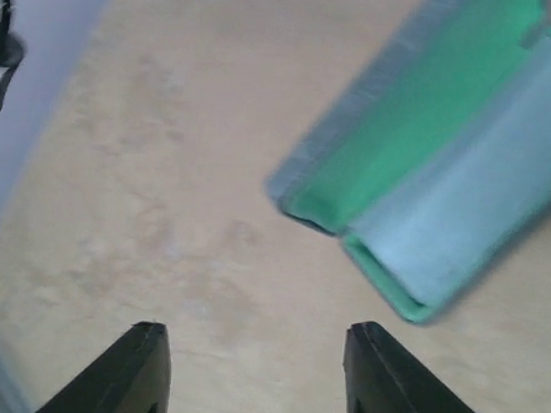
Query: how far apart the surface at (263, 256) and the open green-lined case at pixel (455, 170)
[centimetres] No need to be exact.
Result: approx 13 cm
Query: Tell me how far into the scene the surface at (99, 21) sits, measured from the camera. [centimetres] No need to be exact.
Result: Close to 60 cm.
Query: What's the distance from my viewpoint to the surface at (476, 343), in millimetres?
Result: About 240 mm.
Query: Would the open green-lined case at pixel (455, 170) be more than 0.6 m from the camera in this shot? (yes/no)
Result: no
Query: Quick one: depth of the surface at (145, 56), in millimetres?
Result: Roughly 503 mm from the viewpoint.
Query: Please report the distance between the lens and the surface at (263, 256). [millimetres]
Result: Looks like 331 mm.
